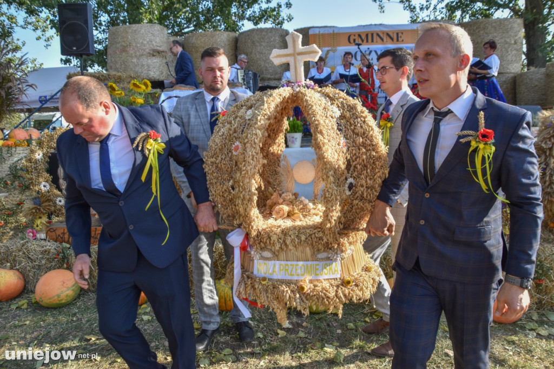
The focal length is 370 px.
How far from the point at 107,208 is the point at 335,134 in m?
1.55

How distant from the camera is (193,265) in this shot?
3291 millimetres

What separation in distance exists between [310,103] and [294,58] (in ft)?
2.45

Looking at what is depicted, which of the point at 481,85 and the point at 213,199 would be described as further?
the point at 481,85

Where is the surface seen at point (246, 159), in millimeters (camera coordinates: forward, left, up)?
(2275, 183, 150)

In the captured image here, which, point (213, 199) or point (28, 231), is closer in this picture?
point (213, 199)

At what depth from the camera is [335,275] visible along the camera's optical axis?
2381 millimetres

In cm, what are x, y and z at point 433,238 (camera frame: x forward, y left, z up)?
(202, -85, -29)

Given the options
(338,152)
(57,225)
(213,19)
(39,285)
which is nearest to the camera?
(338,152)

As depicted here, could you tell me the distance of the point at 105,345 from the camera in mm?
3424

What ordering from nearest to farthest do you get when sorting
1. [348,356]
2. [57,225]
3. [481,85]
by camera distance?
[348,356] → [57,225] → [481,85]

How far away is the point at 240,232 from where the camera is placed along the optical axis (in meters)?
2.36

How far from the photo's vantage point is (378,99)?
10.2m

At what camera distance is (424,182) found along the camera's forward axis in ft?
6.81

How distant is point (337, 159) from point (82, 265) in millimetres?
1883

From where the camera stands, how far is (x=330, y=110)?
7.90ft

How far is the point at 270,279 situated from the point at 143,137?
1.24 m

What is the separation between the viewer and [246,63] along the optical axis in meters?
11.2

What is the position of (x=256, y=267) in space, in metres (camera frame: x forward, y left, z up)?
(2.40, 0.13, -0.53)

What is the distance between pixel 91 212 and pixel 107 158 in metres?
3.00

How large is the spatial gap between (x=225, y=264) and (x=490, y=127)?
10.8 feet

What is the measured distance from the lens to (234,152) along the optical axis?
94.4 inches

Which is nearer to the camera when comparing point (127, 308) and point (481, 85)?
point (127, 308)
